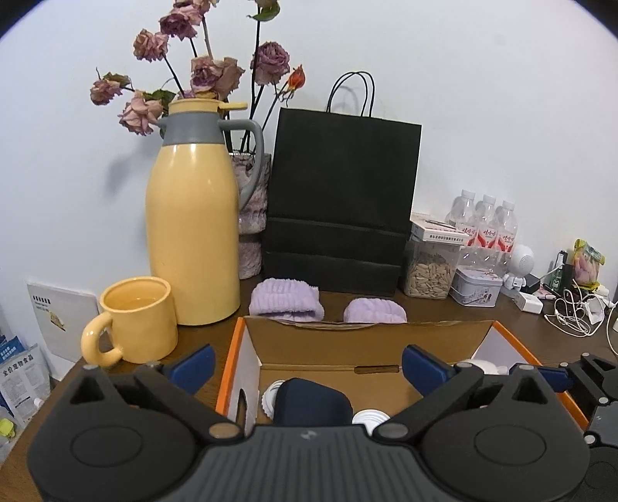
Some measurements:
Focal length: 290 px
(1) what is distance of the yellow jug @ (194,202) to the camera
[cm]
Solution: Around 33.1 centimeters
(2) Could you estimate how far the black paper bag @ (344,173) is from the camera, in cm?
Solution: Around 47.0 centimeters
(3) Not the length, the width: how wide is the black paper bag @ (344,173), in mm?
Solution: Around 253 millimeters
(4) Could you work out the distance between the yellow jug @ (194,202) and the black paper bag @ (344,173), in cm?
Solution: Around 26.2 centimeters
